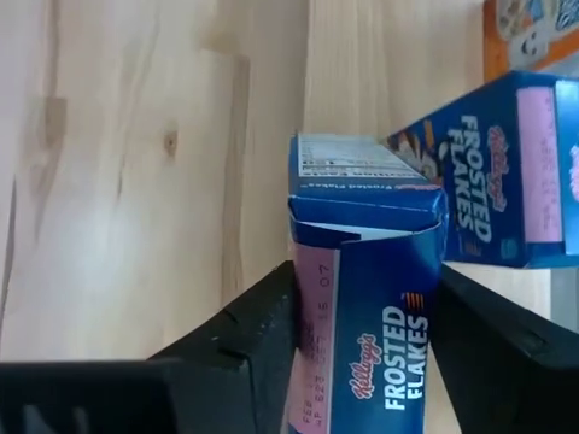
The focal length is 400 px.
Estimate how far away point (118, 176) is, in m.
0.24
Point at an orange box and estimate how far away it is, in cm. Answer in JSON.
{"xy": [556, 36], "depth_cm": 22.8}
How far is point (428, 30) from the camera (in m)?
0.27
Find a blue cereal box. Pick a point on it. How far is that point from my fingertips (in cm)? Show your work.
Where the fingertips would meet: at (373, 282), depth ≈ 10.9 cm
Blue cereal box: at (368, 211), depth ≈ 9.0 cm
Forward = object depth - fingertip depth = 9.0 - 10.9 = -1.9 cm
Right of the fingertips ≈ -0.3 cm
Down from the fingertips ≈ -1.9 cm
Total distance = √(forward² + right² + down²) = √((-1.9)² + (-0.3)² + (-1.9)²) = 2.7 cm
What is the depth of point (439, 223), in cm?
9.2
